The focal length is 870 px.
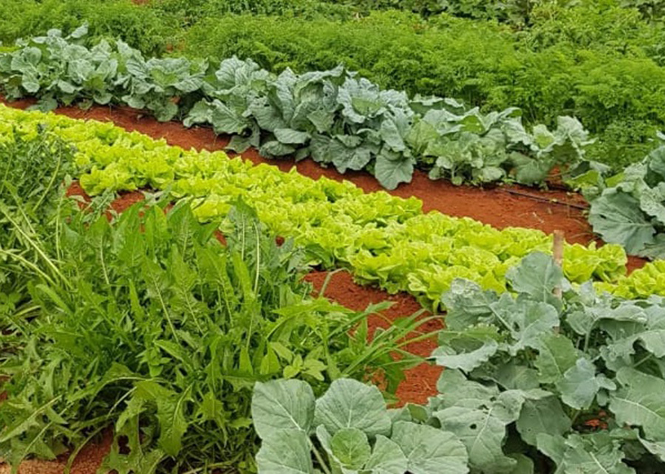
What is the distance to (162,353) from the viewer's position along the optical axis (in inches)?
124

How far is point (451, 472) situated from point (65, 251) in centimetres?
197

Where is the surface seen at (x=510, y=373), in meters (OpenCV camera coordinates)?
(0.58, 0.45, 2.84)

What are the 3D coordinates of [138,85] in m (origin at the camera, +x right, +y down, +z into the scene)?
(-1.75, -1.37, 7.82)

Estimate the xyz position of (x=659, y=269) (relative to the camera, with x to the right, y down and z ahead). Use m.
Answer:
(1.75, 0.17, 4.64)

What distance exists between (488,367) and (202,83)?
18.2ft

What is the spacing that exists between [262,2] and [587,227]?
8.28 metres

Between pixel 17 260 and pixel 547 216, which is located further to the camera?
pixel 547 216

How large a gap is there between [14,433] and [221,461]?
743 millimetres

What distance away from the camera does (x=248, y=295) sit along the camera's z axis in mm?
3076

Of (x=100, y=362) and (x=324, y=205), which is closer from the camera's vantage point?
(x=100, y=362)

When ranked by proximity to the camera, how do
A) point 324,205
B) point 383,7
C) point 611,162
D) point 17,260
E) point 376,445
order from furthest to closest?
point 383,7, point 611,162, point 324,205, point 17,260, point 376,445

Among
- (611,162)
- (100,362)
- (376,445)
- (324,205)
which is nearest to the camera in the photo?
(376,445)

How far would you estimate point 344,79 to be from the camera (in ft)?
23.2

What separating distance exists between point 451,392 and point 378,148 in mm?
4075

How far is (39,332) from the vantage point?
10.3 feet

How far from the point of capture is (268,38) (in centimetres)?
954

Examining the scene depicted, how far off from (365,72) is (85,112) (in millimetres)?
2711

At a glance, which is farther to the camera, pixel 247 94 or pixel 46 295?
pixel 247 94

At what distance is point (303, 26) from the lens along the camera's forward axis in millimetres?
10008

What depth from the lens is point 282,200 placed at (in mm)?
5281

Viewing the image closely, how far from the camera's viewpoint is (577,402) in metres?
2.61

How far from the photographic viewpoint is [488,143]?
6590 millimetres
